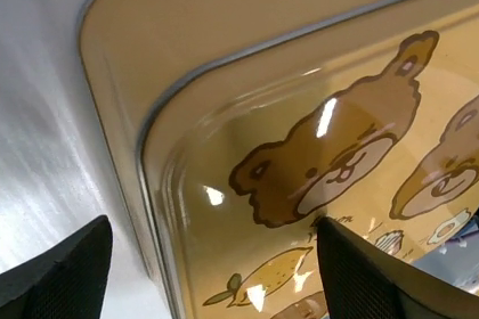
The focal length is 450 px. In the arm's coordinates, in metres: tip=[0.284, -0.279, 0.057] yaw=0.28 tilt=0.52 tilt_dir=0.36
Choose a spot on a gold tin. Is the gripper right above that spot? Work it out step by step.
Gold tin: pixel (289, 79)
Where the gripper would land: (213, 224)
Gap right in the picture ~ 0.010 m
Gap up in the picture ~ 0.065 m
Picture right, in the arm's axes = (cos(yaw), sin(yaw)) = (cos(0.28), sin(0.28)) = (0.961, 0.276)
Picture up, in the arm's axes = (-sin(yaw), cos(yaw)) = (-0.276, 0.961)
Move = gap right * picture right + gap up * picture up = 0.010 * (0.961, 0.276) + 0.065 * (-0.276, 0.961) = (-0.008, 0.065) m
Target = tip + move = (0.284, -0.279) + (-0.008, 0.065) = (0.276, -0.214) m
Distance to move = sqrt((-0.008)**2 + 0.065**2) = 0.065 m
Lined up (within 0.02 m)? 0.065 >= 0.02, so no
